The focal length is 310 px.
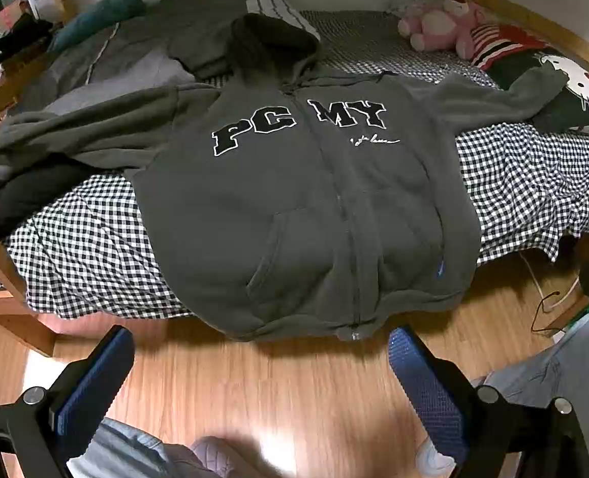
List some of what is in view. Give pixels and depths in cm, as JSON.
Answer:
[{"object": "checked bedsheet", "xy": [89, 237], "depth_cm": 44.2}, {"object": "wooden floor", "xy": [267, 390], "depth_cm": 71.5}, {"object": "dark grey zip hoodie", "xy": [318, 212], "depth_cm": 44.9}]

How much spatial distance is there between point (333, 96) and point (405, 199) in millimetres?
273

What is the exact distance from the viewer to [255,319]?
51.6 cm

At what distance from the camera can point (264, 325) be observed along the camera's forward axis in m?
0.528

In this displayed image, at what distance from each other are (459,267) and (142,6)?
135.5cm

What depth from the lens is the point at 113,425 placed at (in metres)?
0.274

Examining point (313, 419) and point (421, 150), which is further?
point (313, 419)

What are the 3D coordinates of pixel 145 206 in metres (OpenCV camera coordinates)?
(-0.229, -0.051, 0.448)

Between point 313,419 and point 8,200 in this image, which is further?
point 313,419

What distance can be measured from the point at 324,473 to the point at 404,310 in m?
0.429

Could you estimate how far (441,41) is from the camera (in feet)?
2.571

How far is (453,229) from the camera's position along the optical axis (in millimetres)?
454

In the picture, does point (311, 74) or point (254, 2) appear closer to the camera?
point (311, 74)

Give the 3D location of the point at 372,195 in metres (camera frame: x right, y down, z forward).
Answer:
(0.116, -0.064, 0.456)

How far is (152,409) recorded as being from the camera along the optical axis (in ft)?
2.238

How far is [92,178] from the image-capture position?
1.608 ft

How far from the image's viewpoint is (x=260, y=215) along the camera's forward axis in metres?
0.454

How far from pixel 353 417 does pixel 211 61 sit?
0.962 meters
